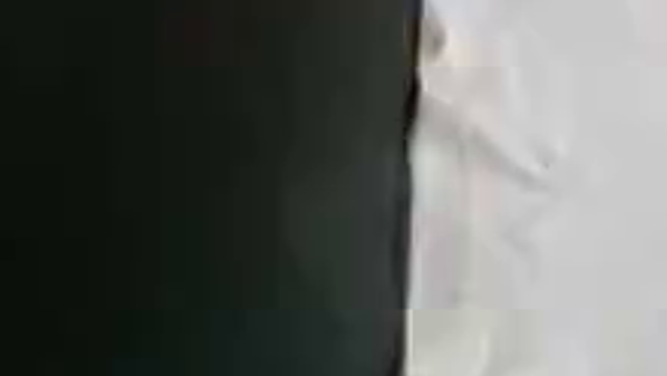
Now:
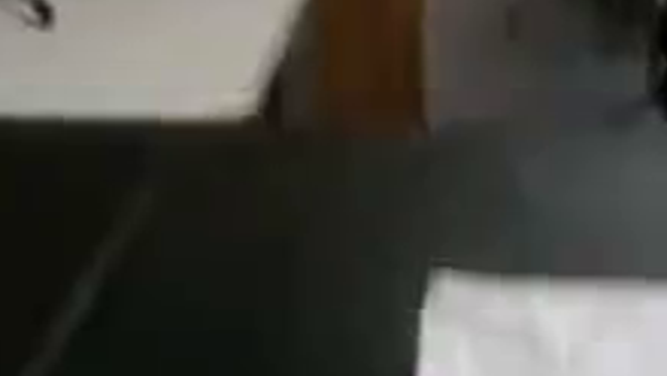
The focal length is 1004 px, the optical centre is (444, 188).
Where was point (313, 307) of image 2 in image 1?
out of view
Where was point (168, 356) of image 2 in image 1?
out of view
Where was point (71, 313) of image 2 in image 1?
out of view
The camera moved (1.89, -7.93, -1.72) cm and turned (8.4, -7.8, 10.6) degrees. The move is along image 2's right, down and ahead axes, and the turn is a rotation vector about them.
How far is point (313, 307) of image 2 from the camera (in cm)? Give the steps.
In image 1: out of view, so can't triangulate
Depth ≈ 50.9 cm
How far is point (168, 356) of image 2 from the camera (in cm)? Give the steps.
In image 1: out of view, so can't triangulate
Depth ≈ 47.2 cm
